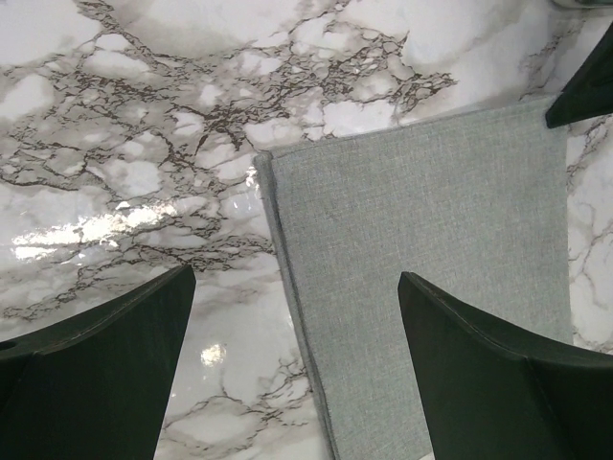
(1) Looking at the image, is the napkin at pixel x=431, y=220 situated on the gripper's left or right?
Solution: right
(2) the depth at the napkin at pixel x=431, y=220? Give it in centimeters. Roughly is fine. Digits only.
Solution: 30
